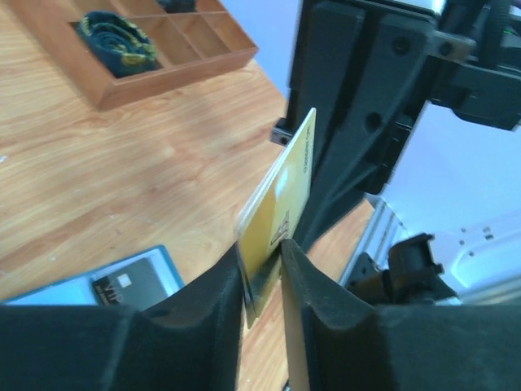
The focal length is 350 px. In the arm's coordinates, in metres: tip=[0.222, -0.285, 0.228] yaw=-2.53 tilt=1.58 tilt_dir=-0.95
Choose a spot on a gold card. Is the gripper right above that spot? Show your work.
Gold card: at (271, 212)
Spot straight below the gripper: (99, 360)
Error right in the image ≈ -0.015 m, ignoring height (the point only appears right of the landing spot because of the viewpoint)
Error up in the image ≈ -0.008 m, ignoring height (the point only appears above the landing spot because of the viewpoint)
Image right, in the arm's axes = (cos(yaw), sin(yaw)) = (cos(-2.53), sin(-2.53)) = (-0.819, -0.574)
Image up, in the arm's axes = (-sin(yaw), cos(yaw)) = (0.574, -0.819)
Move = error right × image right + error up × image up = -0.015 × (-0.819, -0.574) + (-0.008) × (0.574, -0.819) = (0.008, 0.015) m
New position = tip + move = (0.222, -0.285) + (0.008, 0.015) = (0.230, -0.270) m
Length of the move = √(0.008² + 0.015²) = 0.017 m
Lined up (within 0.02 m)? 0.017 < 0.02, so yes
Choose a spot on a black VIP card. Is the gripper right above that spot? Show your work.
Black VIP card: at (129, 287)
Spot straight below the gripper: (99, 360)
Error right in the image ≈ 0.004 m
Error up in the image ≈ 0.060 m
Image right, in the arm's axes = (cos(yaw), sin(yaw)) = (cos(-2.53), sin(-2.53)) = (-0.819, -0.574)
Image up, in the arm's axes = (-sin(yaw), cos(yaw)) = (0.574, -0.819)
Move = error right × image right + error up × image up = 0.004 × (-0.819, -0.574) + 0.060 × (0.574, -0.819) = (0.031, -0.051) m
New position = tip + move = (0.222, -0.285) + (0.031, -0.051) = (0.253, -0.336) m
Length of the move = √(0.031² + (-0.051)²) = 0.060 m
Lined up (within 0.02 m)? 0.060 ≥ 0.02, so no
